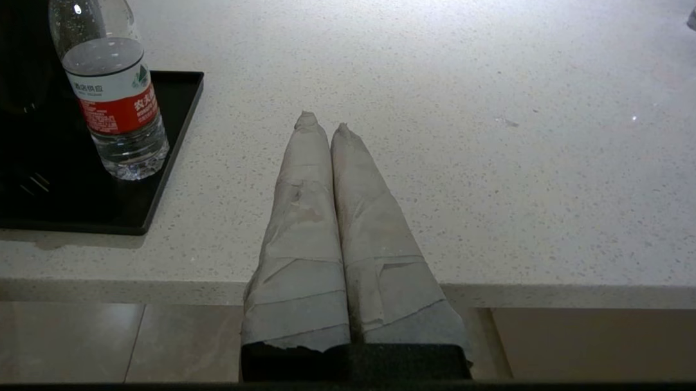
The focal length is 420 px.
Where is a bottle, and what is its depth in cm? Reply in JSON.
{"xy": [95, 37], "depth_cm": 30.9}
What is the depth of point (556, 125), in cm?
47.3
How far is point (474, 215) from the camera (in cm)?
37.8
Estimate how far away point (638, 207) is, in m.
0.383
